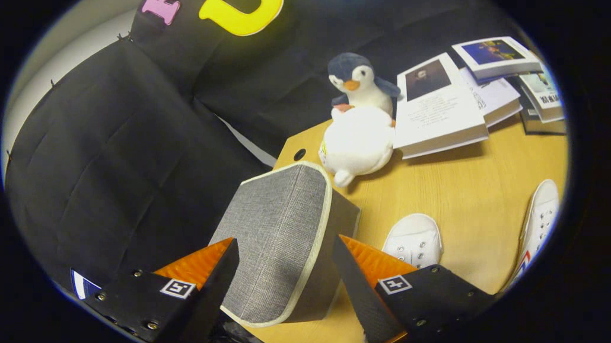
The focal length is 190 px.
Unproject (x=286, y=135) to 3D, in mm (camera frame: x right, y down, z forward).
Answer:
(-97, -210, 982)

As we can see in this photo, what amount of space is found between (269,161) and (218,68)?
74.1 centimetres

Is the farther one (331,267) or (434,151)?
(434,151)

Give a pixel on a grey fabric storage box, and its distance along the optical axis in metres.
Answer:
(279, 238), 0.207 metres

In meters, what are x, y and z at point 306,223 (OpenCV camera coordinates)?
(0.003, 0.072, 0.229)

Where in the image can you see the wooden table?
[462, 190]

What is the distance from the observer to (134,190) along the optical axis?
0.651m

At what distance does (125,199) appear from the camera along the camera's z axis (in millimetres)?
604

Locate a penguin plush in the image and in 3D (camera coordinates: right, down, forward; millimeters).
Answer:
(359, 84), at (120, -209, 363)

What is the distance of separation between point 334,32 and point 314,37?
72 millimetres

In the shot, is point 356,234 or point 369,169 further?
point 369,169

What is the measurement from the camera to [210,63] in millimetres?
696

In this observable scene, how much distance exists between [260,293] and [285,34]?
763 millimetres

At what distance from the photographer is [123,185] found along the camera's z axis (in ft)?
1.990

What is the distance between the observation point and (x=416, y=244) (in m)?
0.237

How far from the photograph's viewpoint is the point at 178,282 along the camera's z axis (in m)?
0.062

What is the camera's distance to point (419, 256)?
220mm

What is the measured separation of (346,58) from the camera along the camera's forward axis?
33.9 cm

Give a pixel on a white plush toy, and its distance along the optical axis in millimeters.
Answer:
[357,143], 357 millimeters

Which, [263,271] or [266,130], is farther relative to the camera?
[266,130]

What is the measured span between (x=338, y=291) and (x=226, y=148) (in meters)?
1.001
